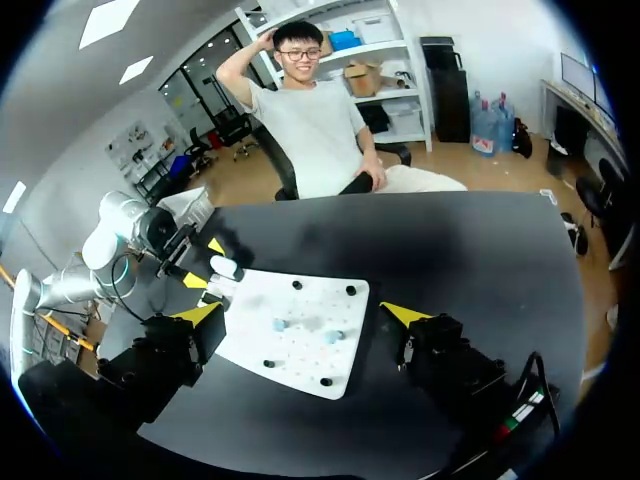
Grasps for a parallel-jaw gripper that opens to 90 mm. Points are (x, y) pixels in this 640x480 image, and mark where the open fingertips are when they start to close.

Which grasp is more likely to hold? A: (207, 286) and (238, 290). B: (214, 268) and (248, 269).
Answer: B

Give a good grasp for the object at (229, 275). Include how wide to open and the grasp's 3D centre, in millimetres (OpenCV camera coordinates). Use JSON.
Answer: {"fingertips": [[224, 282], [235, 260]], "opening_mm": 47, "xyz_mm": [-140, 67, 356]}

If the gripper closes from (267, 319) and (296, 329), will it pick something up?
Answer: Yes

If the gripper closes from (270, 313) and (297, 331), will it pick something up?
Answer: Yes

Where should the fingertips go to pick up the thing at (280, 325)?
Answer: [[268, 320], [294, 327]]

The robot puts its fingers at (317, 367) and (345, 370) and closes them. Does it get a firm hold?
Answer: No

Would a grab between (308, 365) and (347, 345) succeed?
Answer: No

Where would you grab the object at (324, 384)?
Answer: [[313, 379], [341, 385]]

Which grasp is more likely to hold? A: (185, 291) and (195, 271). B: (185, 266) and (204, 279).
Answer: A

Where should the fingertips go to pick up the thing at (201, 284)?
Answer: [[184, 292], [196, 270]]

